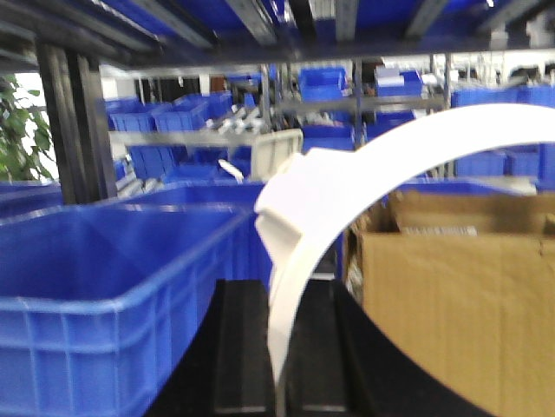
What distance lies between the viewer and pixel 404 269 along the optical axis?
1.165ft

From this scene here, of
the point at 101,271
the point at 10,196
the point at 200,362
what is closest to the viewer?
the point at 200,362

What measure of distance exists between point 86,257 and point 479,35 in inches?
34.42

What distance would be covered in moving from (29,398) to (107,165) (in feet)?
2.479

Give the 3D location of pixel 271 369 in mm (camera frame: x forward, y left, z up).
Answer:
(84, 1, -34)

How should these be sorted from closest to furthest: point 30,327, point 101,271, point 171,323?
point 30,327 < point 171,323 < point 101,271

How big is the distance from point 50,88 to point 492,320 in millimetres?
883

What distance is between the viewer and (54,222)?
0.641 metres

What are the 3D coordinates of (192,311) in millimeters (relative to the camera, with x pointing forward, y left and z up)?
(414, 81, -113)

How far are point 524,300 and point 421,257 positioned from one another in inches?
3.20

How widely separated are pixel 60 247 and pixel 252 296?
639 millimetres

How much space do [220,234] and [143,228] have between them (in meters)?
0.269

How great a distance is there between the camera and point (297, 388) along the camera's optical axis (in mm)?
79

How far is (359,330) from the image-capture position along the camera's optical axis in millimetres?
90

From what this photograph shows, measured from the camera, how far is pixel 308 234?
10.7 cm

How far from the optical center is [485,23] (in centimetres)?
83.3

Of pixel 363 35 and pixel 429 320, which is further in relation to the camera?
pixel 363 35

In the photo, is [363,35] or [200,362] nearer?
[200,362]

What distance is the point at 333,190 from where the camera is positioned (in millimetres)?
109

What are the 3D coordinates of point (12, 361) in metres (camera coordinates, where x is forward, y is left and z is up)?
(0.287, 0.177, -0.112)

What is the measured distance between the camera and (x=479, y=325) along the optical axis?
1.123 ft

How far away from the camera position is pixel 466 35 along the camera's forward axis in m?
0.899

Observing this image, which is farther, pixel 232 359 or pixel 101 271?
pixel 101 271
